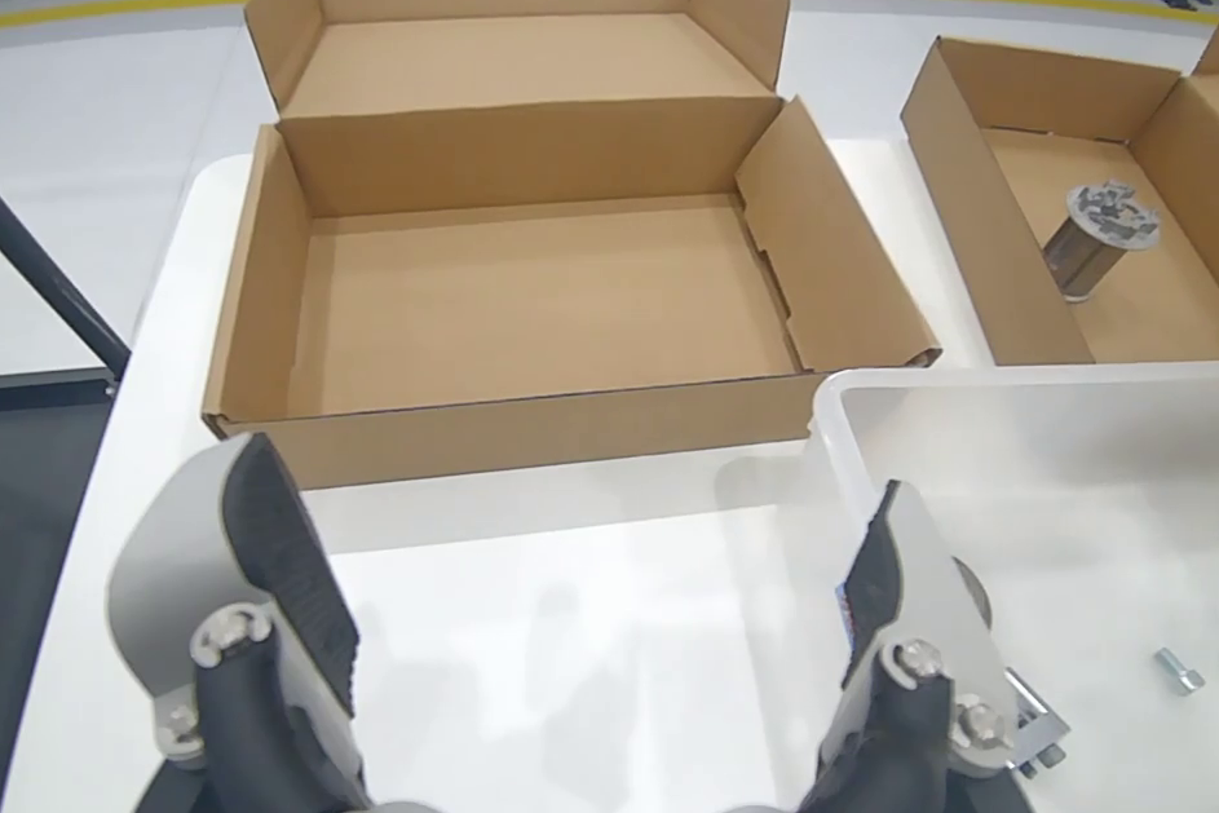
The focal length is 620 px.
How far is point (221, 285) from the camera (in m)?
0.373
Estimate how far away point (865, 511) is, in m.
0.207
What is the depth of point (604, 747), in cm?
25.7
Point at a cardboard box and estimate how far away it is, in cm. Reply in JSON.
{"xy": [538, 213], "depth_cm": 41.2}
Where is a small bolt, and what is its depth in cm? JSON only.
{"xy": [1170, 665], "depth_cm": 27.4}
